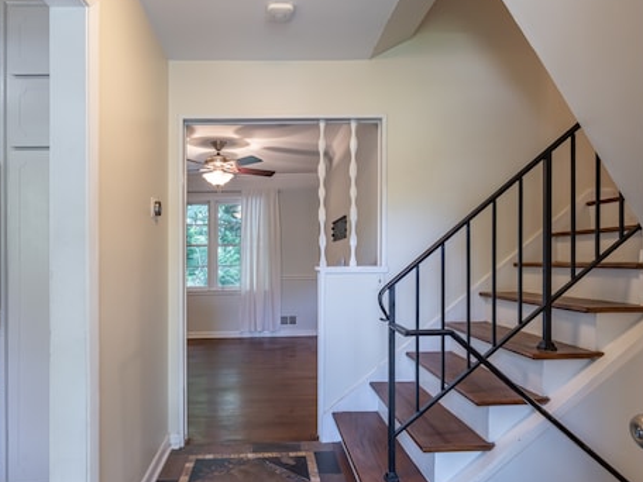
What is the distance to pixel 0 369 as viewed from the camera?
173cm

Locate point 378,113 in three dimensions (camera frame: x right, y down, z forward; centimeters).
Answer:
(37, -85, 266)

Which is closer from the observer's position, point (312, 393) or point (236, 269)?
point (312, 393)

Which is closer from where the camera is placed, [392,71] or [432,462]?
[432,462]

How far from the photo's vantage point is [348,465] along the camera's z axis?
2256 millimetres

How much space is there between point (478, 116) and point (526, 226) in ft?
2.74

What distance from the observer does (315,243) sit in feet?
20.7

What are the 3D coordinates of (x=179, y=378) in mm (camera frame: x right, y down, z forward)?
(-938, 907, 2462)

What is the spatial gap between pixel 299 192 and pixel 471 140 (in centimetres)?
386

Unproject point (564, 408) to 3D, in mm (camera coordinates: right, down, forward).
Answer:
(1066, 740, 1753)

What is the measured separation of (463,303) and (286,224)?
13.1 feet

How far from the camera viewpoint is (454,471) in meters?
1.77

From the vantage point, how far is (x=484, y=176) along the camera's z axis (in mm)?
2736

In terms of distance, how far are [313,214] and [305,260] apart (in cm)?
75

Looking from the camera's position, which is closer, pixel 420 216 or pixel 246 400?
pixel 420 216

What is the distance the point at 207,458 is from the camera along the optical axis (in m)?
2.28

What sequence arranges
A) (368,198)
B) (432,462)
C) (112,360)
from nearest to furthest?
(112,360)
(432,462)
(368,198)

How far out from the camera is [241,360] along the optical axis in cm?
463

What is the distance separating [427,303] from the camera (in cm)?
266

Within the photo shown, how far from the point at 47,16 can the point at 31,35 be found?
121 mm

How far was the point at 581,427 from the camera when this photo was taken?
1727 millimetres

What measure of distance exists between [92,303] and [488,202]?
187cm

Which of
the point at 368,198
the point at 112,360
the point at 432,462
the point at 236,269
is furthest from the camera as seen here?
the point at 236,269
